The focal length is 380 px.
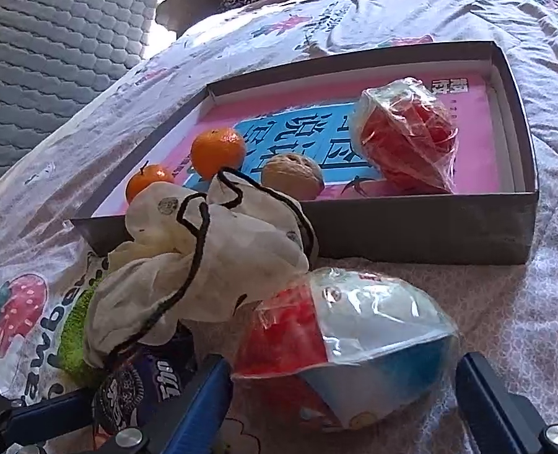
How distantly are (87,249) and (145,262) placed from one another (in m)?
0.192

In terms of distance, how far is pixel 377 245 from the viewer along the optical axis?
163 millimetres

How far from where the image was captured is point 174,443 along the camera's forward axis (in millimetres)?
75

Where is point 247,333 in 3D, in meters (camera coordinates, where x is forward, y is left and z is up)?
(0.110, 0.010, -0.031)

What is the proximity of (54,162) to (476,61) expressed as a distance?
1.869 feet

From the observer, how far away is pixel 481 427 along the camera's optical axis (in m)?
0.080

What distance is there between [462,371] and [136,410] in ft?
0.378

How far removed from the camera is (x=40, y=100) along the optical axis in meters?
0.744

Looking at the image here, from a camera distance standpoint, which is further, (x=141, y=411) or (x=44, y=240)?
(x=44, y=240)

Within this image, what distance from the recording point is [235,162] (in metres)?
0.266

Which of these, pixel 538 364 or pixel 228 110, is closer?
pixel 538 364

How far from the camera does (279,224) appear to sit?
0.144m

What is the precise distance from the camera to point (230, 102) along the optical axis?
1.339ft

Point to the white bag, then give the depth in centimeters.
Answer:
[202, 259], 12.5 centimeters

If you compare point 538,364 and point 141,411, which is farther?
point 141,411

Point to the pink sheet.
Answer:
[474, 141]

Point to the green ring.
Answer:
[74, 340]

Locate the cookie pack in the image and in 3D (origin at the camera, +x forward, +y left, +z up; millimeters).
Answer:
(137,380), at (131, 56, -56)

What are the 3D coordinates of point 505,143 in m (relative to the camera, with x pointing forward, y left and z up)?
(0.196, -0.133, 0.053)

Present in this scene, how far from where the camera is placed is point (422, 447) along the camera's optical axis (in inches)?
4.03

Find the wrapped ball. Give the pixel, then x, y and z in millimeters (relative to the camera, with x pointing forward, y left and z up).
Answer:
(350, 353), at (89, -17, -31)

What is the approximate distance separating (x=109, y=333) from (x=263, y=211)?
7.6 centimetres
